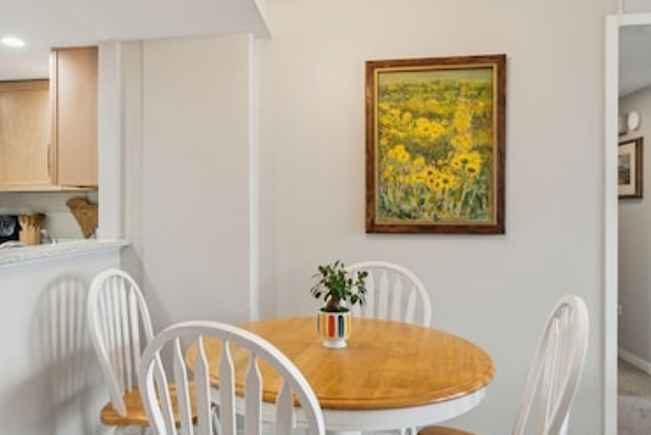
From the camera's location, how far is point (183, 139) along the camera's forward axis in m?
2.76

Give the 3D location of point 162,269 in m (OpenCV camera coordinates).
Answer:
(-0.85, 0.27, 2.78)

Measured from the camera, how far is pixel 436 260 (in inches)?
110

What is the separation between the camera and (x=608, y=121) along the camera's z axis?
2.70 metres

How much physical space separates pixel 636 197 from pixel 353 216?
108 inches

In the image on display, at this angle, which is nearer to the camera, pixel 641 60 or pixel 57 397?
pixel 57 397

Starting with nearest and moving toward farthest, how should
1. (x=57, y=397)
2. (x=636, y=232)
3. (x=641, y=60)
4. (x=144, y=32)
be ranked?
(x=57, y=397)
(x=144, y=32)
(x=641, y=60)
(x=636, y=232)

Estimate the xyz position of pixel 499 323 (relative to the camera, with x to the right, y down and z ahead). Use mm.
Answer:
(828, 514, 2788)

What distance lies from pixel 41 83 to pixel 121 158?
1.37 meters

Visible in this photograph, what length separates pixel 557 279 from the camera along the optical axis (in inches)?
109

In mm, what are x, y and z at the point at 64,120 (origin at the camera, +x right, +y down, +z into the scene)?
(-1491, -555, 2987)

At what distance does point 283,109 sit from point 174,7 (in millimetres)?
751

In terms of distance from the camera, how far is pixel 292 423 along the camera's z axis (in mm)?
1119

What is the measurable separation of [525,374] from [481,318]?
0.33m

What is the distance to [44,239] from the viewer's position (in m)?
3.87

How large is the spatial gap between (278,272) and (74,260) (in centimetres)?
101

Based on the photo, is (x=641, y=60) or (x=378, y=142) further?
(x=641, y=60)

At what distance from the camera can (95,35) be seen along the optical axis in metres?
2.71

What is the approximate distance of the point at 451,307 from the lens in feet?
9.17

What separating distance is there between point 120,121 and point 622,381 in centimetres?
371

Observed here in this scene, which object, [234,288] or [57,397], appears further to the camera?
[234,288]

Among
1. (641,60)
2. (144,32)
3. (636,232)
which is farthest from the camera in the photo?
(636,232)

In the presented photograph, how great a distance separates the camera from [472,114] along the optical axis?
2752mm
